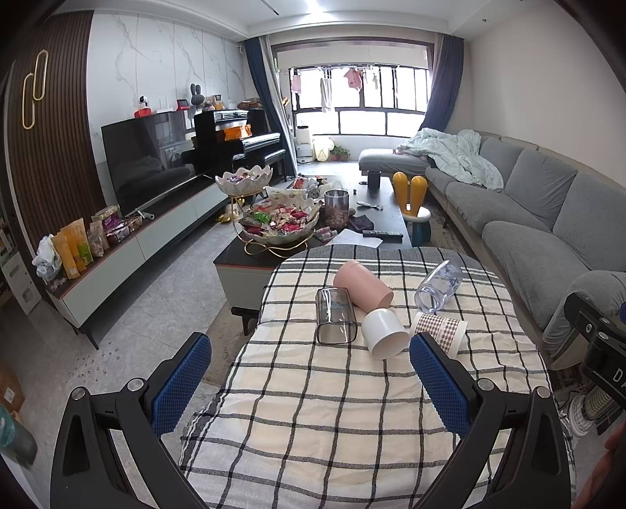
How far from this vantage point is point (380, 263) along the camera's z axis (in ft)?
1.906

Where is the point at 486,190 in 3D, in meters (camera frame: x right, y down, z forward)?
(1.326, -0.567, 1.382)

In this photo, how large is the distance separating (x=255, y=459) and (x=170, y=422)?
0.260 m

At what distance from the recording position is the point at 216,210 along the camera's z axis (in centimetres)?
213.9

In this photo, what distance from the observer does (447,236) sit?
166.3cm

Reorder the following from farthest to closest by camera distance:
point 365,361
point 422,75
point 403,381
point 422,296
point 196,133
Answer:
point 422,75 → point 196,133 → point 422,296 → point 365,361 → point 403,381

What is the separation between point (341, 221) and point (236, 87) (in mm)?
3145

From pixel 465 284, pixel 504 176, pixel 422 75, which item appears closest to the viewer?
pixel 465 284

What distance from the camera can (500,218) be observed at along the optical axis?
1.024 m

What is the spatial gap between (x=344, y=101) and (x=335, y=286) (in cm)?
453.6

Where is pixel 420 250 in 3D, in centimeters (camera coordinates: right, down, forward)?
(30.4, -4.2, 61.6)

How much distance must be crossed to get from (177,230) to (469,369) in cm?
187.6

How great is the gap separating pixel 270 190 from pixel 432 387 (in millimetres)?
941

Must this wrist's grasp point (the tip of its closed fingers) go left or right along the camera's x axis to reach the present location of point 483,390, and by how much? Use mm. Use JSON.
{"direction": "right", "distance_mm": 60}

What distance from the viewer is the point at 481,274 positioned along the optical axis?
50.6 centimetres

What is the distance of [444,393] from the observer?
70 millimetres

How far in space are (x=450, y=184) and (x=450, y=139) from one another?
1040mm

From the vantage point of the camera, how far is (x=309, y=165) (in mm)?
4112

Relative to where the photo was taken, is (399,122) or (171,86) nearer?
(171,86)

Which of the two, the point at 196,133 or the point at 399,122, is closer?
the point at 196,133

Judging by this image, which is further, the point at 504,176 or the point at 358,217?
the point at 504,176

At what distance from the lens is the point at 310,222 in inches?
29.94

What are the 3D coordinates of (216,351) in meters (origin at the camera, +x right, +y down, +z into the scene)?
(-0.414, 0.379, 0.960)

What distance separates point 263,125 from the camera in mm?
3069

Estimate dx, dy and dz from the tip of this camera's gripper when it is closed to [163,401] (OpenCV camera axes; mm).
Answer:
(-49, 11, -70)

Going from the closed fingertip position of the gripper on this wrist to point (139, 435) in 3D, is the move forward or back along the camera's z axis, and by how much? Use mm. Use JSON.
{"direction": "back", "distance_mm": 90}

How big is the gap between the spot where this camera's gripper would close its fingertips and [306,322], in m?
0.319
